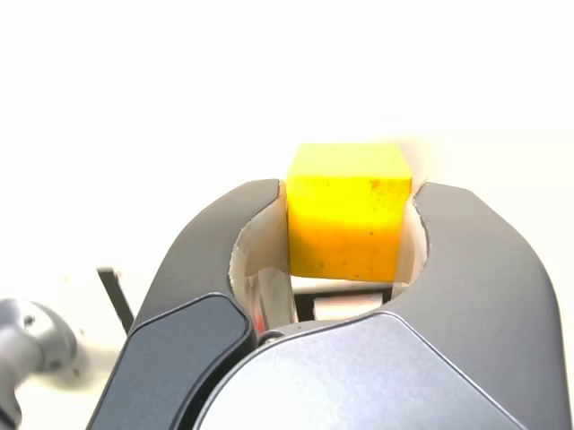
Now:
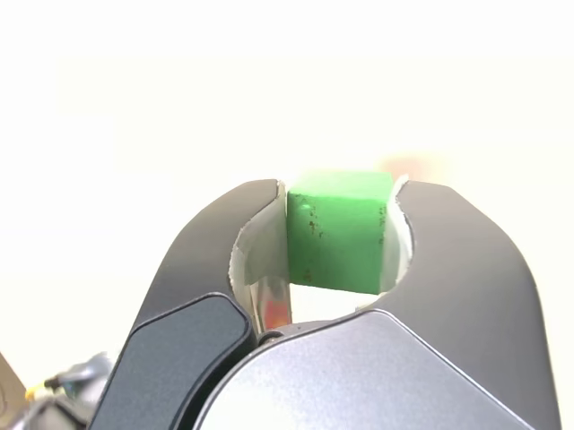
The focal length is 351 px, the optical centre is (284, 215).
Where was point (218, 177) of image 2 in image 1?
[158, 116]
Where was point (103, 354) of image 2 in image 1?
[11, 300]
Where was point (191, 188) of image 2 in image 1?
[125, 124]
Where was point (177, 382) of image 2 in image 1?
on the gripper
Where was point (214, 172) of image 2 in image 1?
[154, 109]
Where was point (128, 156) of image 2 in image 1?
[52, 72]
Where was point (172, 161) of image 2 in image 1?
[106, 87]
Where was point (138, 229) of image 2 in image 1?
[59, 163]
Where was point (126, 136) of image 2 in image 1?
[51, 46]
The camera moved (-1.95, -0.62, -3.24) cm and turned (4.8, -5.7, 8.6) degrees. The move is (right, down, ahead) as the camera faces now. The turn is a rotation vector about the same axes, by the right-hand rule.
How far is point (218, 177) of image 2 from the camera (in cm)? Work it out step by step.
Match in image 1: (158, 116)
Lens distortion: small
With the camera's turn undone = (158, 116) rotated by (-4.8, 5.7, -8.6) degrees = (187, 166)
Disparity in x = 187 - 218 = -31 px
Pixels from centre = 187 - 284 = -97 px
Depth = (focal length * move right - pixels from centre * move ahead) / disparity = (351 * (-1.95) - (-97) * (-3.24)) / (-31) = (-684.45 - 314.28) / (-31) = -998.73 / (-31) = 32.2 cm
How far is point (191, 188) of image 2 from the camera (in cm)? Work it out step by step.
Match in image 1: (125, 124)
Lens distortion: small
With the camera's turn undone = (125, 124) rotated by (-4.8, 5.7, -8.6) degrees = (158, 178)
Disparity in x = 158 - 191 = -33 px
Pixels from centre = 158 - 284 = -126 px
Depth = (focal length * move right - pixels from centre * move ahead) / disparity = (351 * (-1.95) - (-126) * (-3.24)) / (-33) = (-684.45 - 408.24) / (-33) = -1092.69 / (-33) = 33.1 cm
